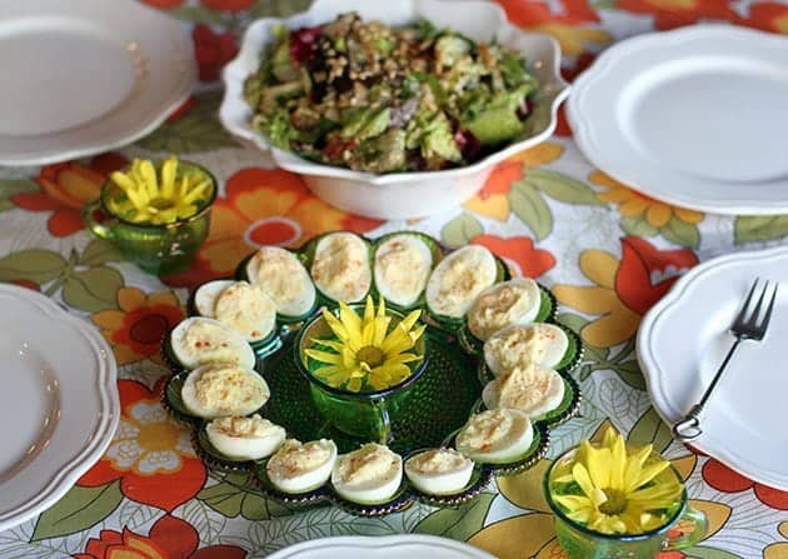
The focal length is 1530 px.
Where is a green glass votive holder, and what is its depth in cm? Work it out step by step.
Pixel: (355, 403)
Edge pixels: (297, 339), (394, 417)
Size in the image = √((394 − 297)² + (417 − 339)²) = 124 px
Physical size ≈ 8.4 cm
Distance = focal length × physical size ÷ size in the image = 1530 × 8.4 ÷ 124 = 103.6 cm
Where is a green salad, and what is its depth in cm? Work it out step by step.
Pixel: (389, 95)
Edge pixels: (244, 90), (529, 100)
Size in the image = √((529 − 244)² + (100 − 90)²) = 285 px
Physical size ≈ 22.9 cm
Distance = focal length × physical size ÷ size in the image = 1530 × 22.9 ÷ 285 = 122.9 cm
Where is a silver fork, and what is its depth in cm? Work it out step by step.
Pixel: (741, 333)
Edge pixels: (681, 439), (773, 284)
Size in the image = √((773 − 681)² + (439 − 284)²) = 180 px
Physical size ≈ 12.9 cm
Distance = focal length × physical size ÷ size in the image = 1530 × 12.9 ÷ 180 = 109.7 cm
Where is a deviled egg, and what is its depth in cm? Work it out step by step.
Pixel: (224, 390)
Edge pixels: (180, 392), (269, 390)
Size in the image = √((269 − 180)² + (392 − 390)²) = 89 px
Physical size ≈ 6.0 cm
Distance = focal length × physical size ÷ size in the image = 1530 × 6.0 ÷ 89 = 103.1 cm
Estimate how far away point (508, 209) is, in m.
1.249
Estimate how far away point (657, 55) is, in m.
1.367
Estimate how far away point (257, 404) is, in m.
1.024
